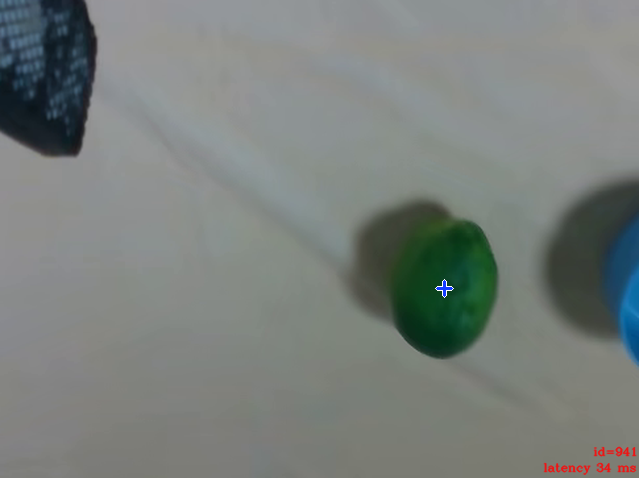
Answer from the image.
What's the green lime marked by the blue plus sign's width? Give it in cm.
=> Best guess: 6.1 cm.
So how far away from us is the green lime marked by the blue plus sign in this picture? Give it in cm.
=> The green lime marked by the blue plus sign sits about 43.2 cm away.
